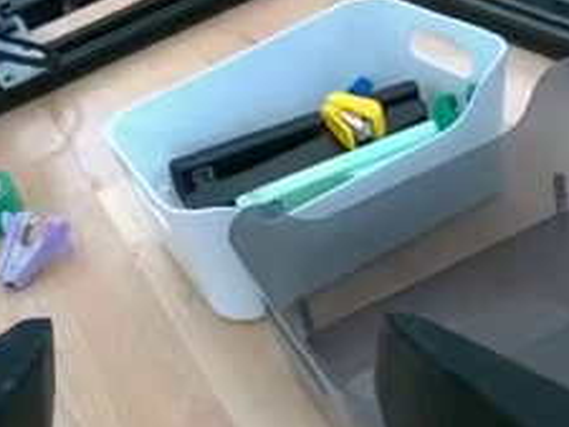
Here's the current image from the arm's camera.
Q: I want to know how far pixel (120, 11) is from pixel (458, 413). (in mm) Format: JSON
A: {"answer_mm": 782}
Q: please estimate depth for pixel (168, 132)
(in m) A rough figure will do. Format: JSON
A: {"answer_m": 0.50}
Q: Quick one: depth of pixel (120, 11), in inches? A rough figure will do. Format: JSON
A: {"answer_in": 32}
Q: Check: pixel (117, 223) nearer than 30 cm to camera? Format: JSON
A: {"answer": false}
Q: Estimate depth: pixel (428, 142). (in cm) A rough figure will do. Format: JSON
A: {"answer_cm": 41}
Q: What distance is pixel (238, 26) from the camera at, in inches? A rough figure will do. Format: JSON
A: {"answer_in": 30}
